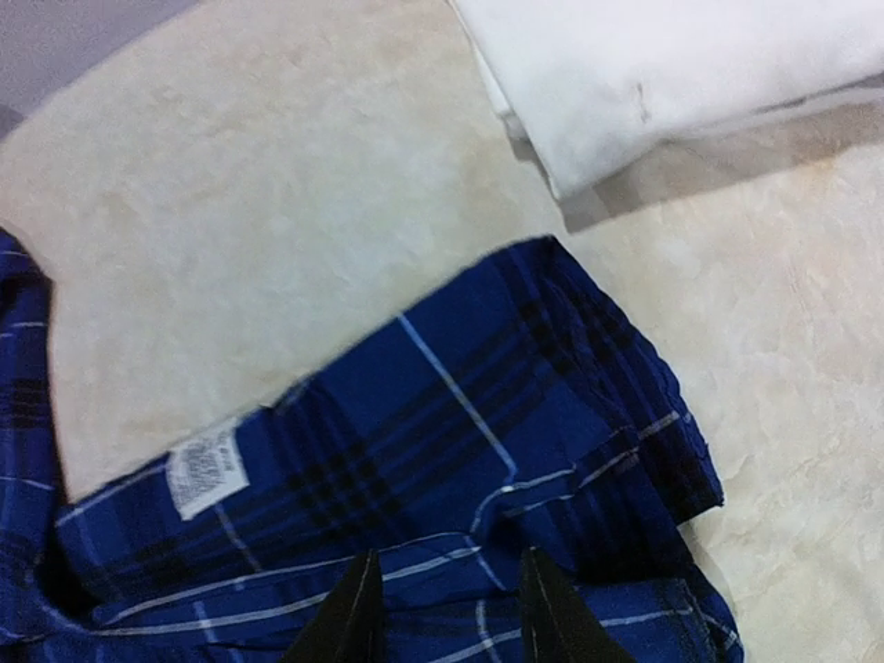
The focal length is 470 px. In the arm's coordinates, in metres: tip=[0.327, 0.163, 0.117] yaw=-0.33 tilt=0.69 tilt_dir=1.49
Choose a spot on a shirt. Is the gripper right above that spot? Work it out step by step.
Shirt: pixel (507, 417)
Where the gripper would land: (492, 514)
Offset right in the image: about 0.007 m
Offset up in the image: about 0.037 m
Image right, in the arm's axes = (cos(yaw), sin(yaw)) = (cos(-0.33), sin(-0.33)) = (0.946, -0.324)
Image up, in the arm's axes = (-sin(yaw), cos(yaw)) = (0.324, 0.946)
Move = offset right * image right + offset up * image up = 0.007 * (0.946, -0.324) + 0.037 * (0.324, 0.946) = (0.019, 0.033) m
New position = tip + move = (0.327, 0.163) + (0.019, 0.033) = (0.346, 0.196) m
Distance to move = sqrt(0.019^2 + 0.033^2) = 0.038 m
Lined up (within 0.02 m)? 0.038 >= 0.02, so no
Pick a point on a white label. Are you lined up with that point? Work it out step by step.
White label: pixel (203, 468)
Where the gripper would land: (492, 514)
Offset right in the image: about -0.138 m
Offset up in the image: about 0.014 m
Image right, in the arm's axes = (cos(yaw), sin(yaw)) = (cos(-0.33), sin(-0.33)) = (0.946, -0.324)
Image up, in the arm's axes = (-sin(yaw), cos(yaw)) = (0.324, 0.946)
Move = offset right * image right + offset up * image up = -0.138 * (0.946, -0.324) + 0.014 * (0.324, 0.946) = (-0.126, 0.058) m
New position = tip + move = (0.327, 0.163) + (-0.126, 0.058) = (0.201, 0.221) m
Distance to move = sqrt((-0.126)^2 + 0.058^2) = 0.139 m
Lined up (within 0.02 m)? 0.139 >= 0.02, so no
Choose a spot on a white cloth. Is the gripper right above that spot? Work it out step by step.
White cloth: pixel (594, 79)
Where the gripper would land: (492, 514)
Offset right in the image: about 0.053 m
Offset up in the image: about 0.159 m
Image right, in the arm's axes = (cos(yaw), sin(yaw)) = (cos(-0.33), sin(-0.33)) = (0.946, -0.324)
Image up, in the arm's axes = (-sin(yaw), cos(yaw)) = (0.324, 0.946)
Move = offset right * image right + offset up * image up = 0.053 * (0.946, -0.324) + 0.159 * (0.324, 0.946) = (0.102, 0.133) m
New position = tip + move = (0.327, 0.163) + (0.102, 0.133) = (0.429, 0.296) m
Distance to move = sqrt(0.102^2 + 0.133^2) = 0.168 m
Lined up (within 0.02 m)? 0.168 >= 0.02, so no
